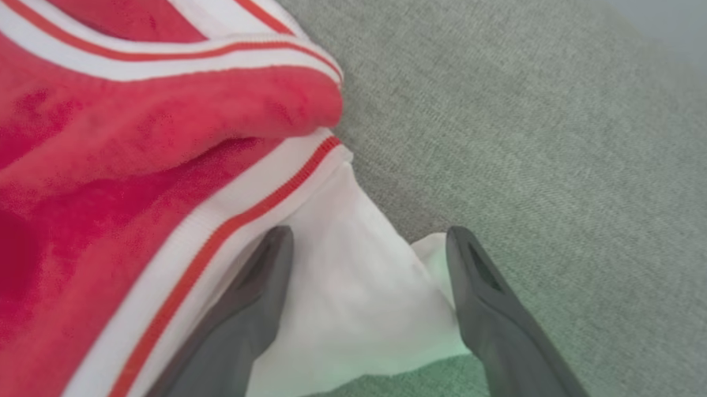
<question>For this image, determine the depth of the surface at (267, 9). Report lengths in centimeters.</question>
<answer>Somewhere near 13.9 centimeters.</answer>
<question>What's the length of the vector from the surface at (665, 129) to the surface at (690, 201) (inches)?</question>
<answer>About 1.4 inches, straight-line.</answer>
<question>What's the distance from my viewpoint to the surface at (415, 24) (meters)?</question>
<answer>Roughly 0.159 meters.</answer>
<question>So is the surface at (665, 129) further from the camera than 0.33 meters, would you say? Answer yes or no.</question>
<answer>No</answer>
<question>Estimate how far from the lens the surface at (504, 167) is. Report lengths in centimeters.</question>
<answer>I'd estimate 15.4 centimeters.</answer>
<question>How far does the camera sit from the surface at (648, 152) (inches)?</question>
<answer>6.6 inches from the camera.</answer>
